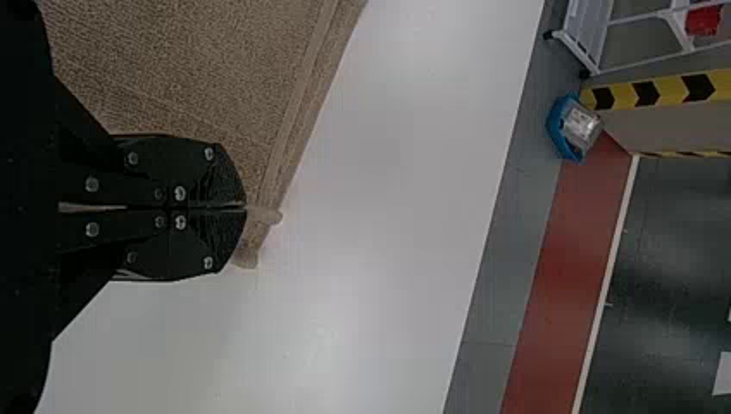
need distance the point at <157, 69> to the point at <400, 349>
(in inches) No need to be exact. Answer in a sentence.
Measured point to point, the point at <157, 69> and the point at <400, 349> are 11 inches apart.
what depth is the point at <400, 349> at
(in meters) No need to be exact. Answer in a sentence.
Seen from the camera, the point at <400, 349> lies at a depth of 0.33 meters.
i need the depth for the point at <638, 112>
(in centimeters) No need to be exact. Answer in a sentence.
The z-distance from the camera to the point at <638, 112> is 187 centimeters.
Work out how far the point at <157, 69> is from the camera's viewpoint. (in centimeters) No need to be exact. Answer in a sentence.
The point at <157, 69> appears at a camera distance of 20 centimeters.
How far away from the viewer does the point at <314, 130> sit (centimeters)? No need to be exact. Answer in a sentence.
The camera sees the point at <314, 130> at a depth of 26 centimeters.
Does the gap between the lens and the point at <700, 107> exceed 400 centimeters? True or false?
False.
